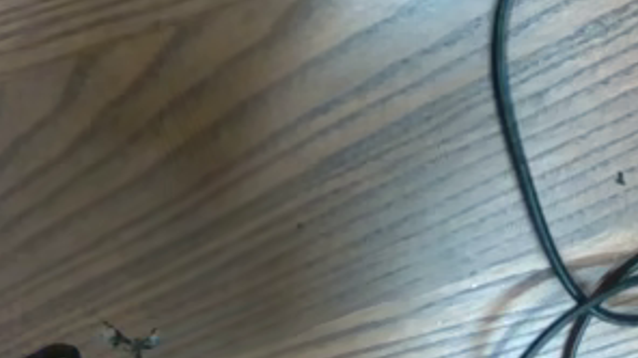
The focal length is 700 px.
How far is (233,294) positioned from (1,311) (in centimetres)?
8.1

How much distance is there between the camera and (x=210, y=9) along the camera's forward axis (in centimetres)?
23.5

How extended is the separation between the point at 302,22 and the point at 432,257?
9.7 centimetres

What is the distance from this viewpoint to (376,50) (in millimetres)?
237

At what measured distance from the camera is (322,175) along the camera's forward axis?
0.25 meters

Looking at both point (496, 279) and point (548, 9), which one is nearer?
point (548, 9)

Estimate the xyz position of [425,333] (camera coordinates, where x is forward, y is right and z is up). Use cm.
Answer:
(26.8, 4.1, -5.9)

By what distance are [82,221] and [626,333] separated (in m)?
0.21

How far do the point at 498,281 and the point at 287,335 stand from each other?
0.267 ft

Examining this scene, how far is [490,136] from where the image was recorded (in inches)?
9.60

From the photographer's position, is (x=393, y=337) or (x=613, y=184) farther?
(x=393, y=337)

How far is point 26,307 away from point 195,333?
5.8 cm

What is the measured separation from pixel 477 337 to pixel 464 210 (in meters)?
0.05

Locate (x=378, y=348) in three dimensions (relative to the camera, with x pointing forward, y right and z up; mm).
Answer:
(271, 23, -64)

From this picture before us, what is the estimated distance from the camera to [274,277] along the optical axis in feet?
0.86

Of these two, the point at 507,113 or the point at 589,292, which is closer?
the point at 507,113

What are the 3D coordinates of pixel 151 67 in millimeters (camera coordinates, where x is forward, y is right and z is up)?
(242, -54, 37)

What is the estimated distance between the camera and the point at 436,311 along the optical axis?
26.5cm

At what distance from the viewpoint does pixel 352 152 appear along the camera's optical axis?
0.25 metres

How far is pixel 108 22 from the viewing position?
0.782ft

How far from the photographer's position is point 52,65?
24.3 cm
